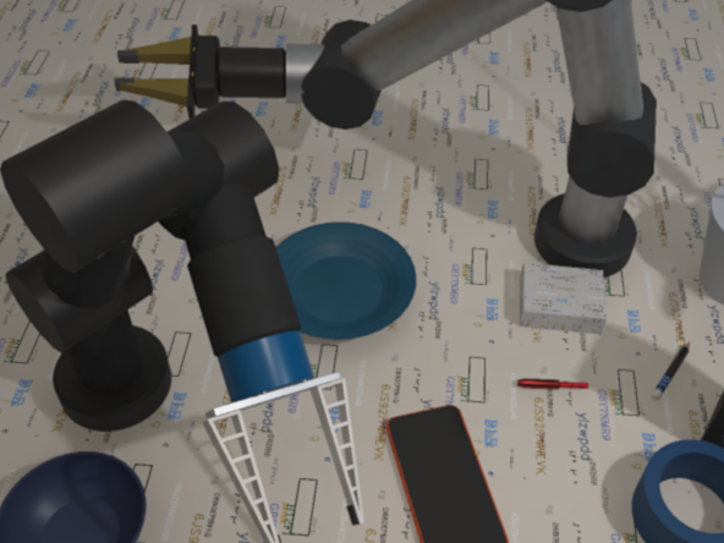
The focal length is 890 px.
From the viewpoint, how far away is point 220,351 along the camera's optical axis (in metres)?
0.675

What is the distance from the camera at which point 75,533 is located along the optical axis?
2.568 feet

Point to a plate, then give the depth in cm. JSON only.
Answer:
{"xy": [346, 279], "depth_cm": 97.3}

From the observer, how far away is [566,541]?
0.781m

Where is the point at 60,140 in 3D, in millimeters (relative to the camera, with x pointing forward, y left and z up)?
(558, 187, 82)

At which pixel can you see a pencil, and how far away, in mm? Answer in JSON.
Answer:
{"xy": [670, 372], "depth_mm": 889}

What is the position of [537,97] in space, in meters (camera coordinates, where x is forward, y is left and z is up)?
(1.194, -0.239, 0.237)

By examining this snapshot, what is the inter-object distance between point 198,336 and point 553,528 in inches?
15.79

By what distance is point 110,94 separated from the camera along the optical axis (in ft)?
3.891

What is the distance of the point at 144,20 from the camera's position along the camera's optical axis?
130.0cm

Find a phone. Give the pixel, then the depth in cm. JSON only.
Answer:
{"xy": [445, 488], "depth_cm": 80.6}

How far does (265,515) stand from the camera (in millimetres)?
654

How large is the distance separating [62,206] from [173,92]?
0.464 metres

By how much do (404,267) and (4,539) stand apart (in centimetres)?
46.4

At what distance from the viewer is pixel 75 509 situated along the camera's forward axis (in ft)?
2.616

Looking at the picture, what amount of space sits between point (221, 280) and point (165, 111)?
1.832 ft

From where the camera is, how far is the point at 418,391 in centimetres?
88.3
